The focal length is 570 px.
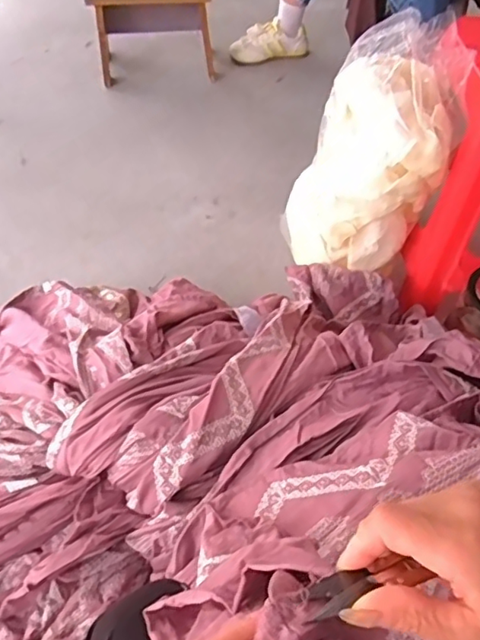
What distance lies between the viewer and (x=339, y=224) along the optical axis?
92.3 cm

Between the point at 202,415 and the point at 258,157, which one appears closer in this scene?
the point at 202,415

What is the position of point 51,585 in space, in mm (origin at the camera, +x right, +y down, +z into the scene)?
(-195, 276, 607)

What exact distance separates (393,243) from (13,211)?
0.78 m

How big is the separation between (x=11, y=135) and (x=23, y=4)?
653mm

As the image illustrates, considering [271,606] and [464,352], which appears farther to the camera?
[464,352]

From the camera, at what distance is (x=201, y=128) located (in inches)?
54.38

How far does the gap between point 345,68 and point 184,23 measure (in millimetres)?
695

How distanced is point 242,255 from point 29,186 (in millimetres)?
492

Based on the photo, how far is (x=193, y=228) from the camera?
118.8 cm

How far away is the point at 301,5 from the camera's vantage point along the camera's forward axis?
147.6 cm

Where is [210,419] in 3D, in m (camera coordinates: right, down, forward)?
(-0.031, 0.106, 0.613)

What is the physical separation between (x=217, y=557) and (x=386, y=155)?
2.032ft

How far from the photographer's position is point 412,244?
0.99 meters

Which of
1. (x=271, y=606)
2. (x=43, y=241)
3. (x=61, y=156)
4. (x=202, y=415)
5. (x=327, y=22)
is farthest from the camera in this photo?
(x=327, y=22)

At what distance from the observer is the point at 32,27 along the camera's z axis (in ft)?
5.63

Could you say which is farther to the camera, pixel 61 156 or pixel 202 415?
pixel 61 156

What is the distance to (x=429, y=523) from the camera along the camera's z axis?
0.25 metres

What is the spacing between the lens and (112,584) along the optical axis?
619mm

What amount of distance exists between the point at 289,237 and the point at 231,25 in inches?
34.36

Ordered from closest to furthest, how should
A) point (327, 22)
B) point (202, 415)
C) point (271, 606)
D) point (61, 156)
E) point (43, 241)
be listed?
point (271, 606), point (202, 415), point (43, 241), point (61, 156), point (327, 22)

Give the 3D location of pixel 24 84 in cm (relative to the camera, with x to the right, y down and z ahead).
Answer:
(-56.2, -61.6, 154.1)

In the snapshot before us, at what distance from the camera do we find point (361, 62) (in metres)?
0.86
